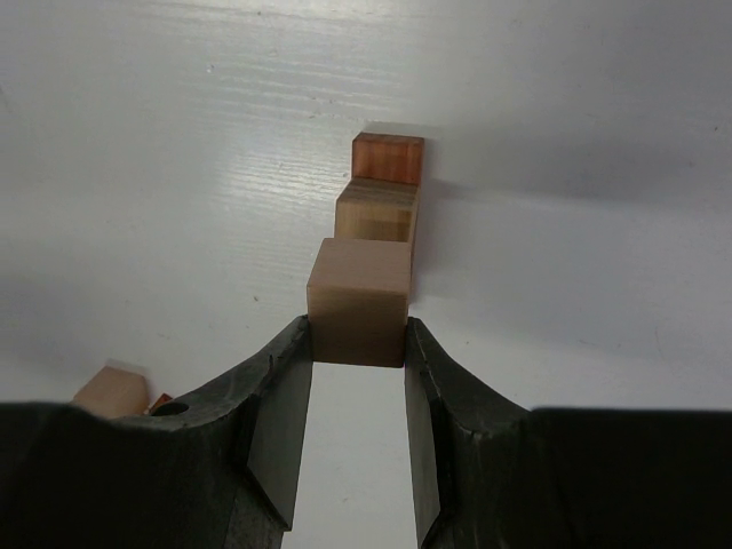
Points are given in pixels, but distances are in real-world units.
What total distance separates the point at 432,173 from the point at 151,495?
0.177m

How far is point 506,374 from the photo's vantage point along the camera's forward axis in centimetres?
25.2

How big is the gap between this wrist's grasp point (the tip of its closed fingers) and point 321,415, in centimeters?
16.7

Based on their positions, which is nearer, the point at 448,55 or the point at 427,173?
the point at 448,55

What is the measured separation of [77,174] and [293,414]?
0.680 ft

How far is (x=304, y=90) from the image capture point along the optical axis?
0.196 meters

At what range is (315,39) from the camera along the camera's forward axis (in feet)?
0.609

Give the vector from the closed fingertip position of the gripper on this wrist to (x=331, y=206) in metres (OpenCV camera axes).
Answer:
(-0.016, -0.051, 0.072)

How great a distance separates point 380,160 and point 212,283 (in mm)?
128

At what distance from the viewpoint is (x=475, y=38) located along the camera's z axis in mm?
175

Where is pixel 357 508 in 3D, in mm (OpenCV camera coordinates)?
(-14, 179, 338)

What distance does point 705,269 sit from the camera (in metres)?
0.203

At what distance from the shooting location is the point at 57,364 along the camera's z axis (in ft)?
1.044

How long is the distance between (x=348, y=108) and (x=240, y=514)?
168mm

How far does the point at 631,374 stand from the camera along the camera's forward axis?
238mm

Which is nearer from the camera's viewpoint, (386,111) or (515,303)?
(386,111)

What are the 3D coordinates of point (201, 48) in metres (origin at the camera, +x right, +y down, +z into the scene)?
(-0.076, -0.098, 0.195)

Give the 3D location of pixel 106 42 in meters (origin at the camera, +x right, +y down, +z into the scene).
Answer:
(-0.122, -0.104, 0.201)

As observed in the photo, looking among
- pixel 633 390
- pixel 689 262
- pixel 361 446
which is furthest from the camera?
pixel 361 446

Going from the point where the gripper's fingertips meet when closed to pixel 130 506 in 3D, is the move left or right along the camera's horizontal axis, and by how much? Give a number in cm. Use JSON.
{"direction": "left", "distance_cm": 2.0}

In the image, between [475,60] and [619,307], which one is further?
[619,307]

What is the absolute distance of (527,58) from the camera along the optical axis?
17.6 cm

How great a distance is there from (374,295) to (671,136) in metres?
0.143

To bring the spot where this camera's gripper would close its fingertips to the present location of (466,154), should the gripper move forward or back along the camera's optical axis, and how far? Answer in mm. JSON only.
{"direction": "forward", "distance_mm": 48}

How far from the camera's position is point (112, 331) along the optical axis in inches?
11.47

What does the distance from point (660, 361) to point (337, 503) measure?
0.244 metres

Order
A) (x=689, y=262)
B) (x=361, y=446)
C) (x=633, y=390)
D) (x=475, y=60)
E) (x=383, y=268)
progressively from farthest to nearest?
(x=361, y=446)
(x=633, y=390)
(x=689, y=262)
(x=475, y=60)
(x=383, y=268)
